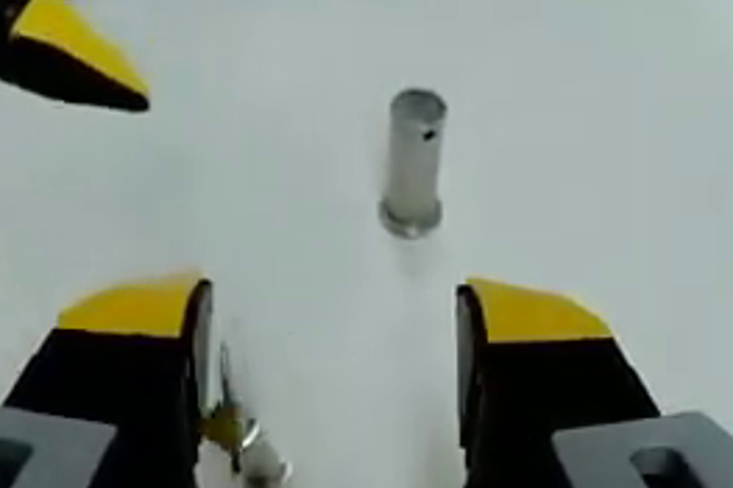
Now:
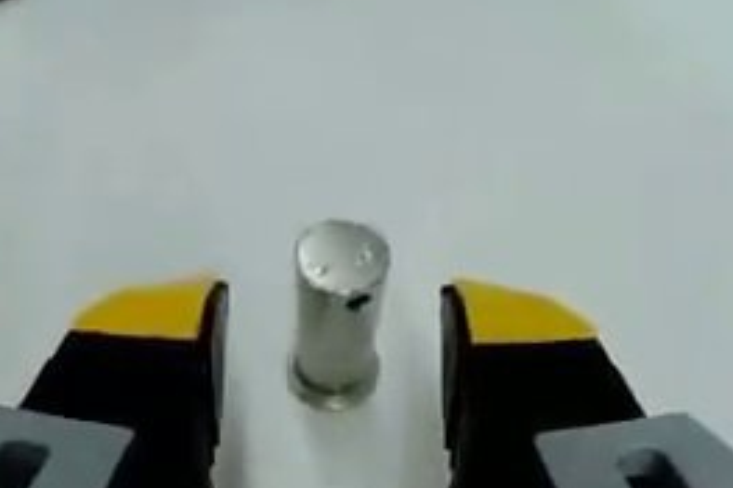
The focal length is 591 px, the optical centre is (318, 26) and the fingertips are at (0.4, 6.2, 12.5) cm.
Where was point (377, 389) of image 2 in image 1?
[440, 227]
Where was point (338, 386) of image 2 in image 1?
[414, 216]
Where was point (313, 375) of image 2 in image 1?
[397, 208]
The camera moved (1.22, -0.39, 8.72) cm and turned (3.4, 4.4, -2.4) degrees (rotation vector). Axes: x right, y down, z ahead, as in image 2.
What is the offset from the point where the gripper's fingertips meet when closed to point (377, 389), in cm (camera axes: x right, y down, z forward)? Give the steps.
Match in image 1: (440, 227)
Lens distortion: too large to triangulate
Depth by eye ≈ 14.3 cm
Right of the camera ≈ 1.7 cm
Down from the camera ≈ 10.2 cm
Offset = (right, down, depth) - fingertips = (1.7, 10.2, 14.3) - (0.4, 6.2, 12.5) = (1.3, 4.0, 1.8) cm
If I closed now, would that point be between the fingertips? no
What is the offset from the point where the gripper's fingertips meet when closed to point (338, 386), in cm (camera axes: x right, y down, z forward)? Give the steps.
Match in image 1: (414, 216)
Lens distortion: too large to triangulate
Depth by eye ≈ 13.7 cm
Right of the camera ≈ 0.5 cm
Down from the camera ≈ 9.6 cm
Offset = (right, down, depth) - fingertips = (0.5, 9.6, 13.7) - (0.4, 6.2, 12.5) = (0.1, 3.4, 1.2) cm
If I closed now, would that point be between the fingertips? no
